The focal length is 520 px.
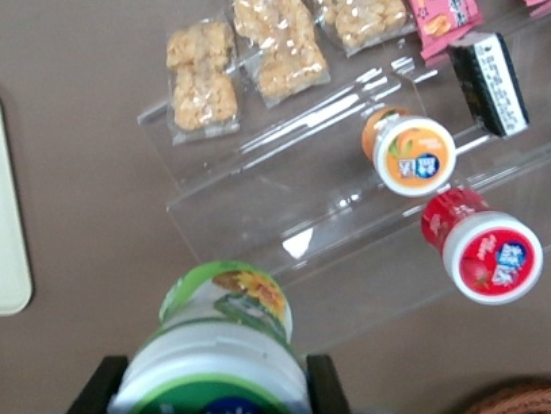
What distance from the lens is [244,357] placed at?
12.7 cm

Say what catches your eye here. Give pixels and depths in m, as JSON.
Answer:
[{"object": "green gum", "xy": [210, 411], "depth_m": 0.125}]

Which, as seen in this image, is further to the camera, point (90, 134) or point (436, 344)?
point (436, 344)

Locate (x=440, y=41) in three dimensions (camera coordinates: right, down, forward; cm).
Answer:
(14.2, -14.3, 45.0)

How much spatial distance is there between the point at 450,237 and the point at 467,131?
226 mm

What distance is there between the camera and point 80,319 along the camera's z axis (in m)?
0.595

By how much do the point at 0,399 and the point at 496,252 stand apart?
1.978 feet

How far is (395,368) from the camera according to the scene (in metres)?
0.604

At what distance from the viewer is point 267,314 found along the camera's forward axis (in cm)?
16.7

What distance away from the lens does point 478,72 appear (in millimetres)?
375

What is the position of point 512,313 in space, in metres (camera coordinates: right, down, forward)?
(0.259, 0.116, 0.582)

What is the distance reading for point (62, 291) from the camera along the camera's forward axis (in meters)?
0.586

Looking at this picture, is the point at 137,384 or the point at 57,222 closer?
the point at 137,384

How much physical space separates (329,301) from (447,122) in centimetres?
22.6

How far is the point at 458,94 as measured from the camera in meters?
0.514

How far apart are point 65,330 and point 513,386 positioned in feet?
1.706

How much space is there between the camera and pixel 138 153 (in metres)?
0.539
